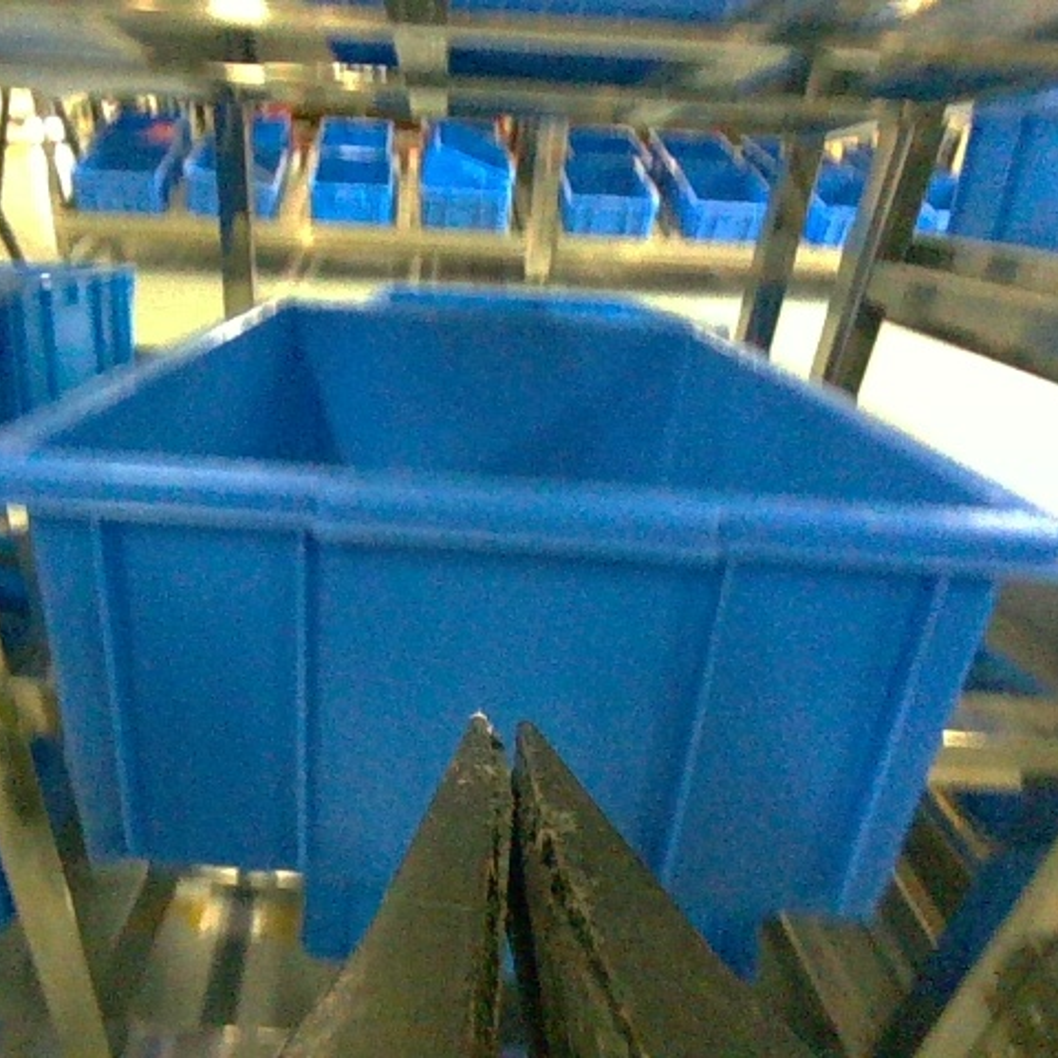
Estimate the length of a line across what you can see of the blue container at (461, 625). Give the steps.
Real size ≈ 31.0 cm
Opposite edges: (47, 615), (977, 639)
Size in the image = sqrt((977 - 47)^2 + (639 - 615)^2) = 930 px
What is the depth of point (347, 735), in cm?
31.4
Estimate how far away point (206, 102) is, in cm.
98.2
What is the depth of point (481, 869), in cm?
7.4
